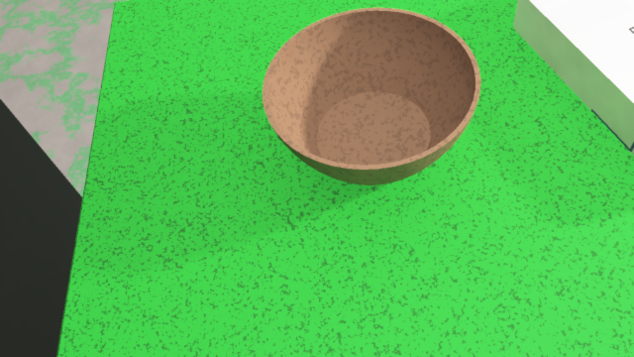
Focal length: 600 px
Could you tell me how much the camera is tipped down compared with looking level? ~55 degrees
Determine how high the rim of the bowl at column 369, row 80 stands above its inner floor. ~45 mm
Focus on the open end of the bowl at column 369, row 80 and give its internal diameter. ~109 mm
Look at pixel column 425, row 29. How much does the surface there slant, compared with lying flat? ~78 degrees
